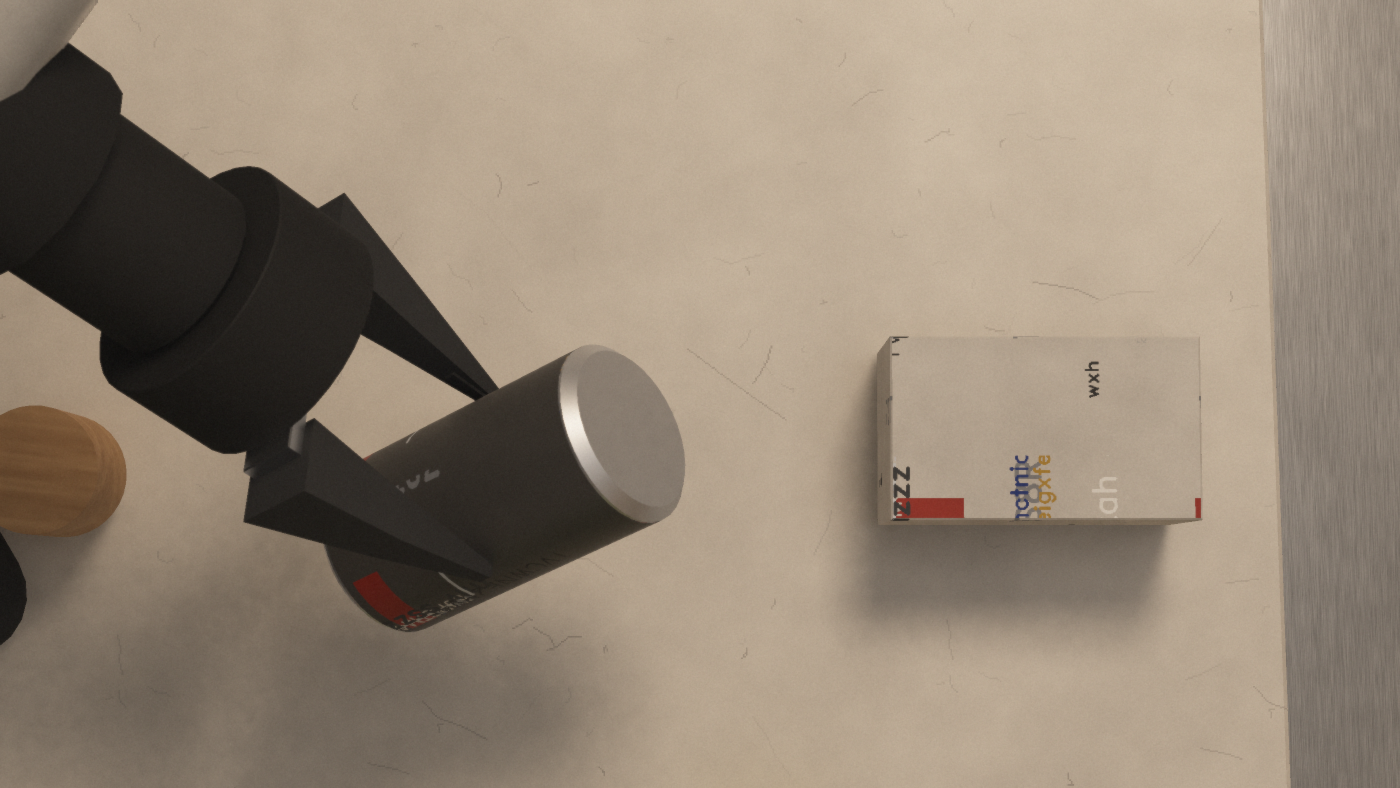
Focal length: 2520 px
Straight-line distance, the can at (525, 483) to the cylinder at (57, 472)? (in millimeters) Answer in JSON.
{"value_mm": 238}
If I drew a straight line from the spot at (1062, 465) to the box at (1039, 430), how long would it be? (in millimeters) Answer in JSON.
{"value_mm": 16}
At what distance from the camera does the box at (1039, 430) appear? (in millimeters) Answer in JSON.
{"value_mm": 966}
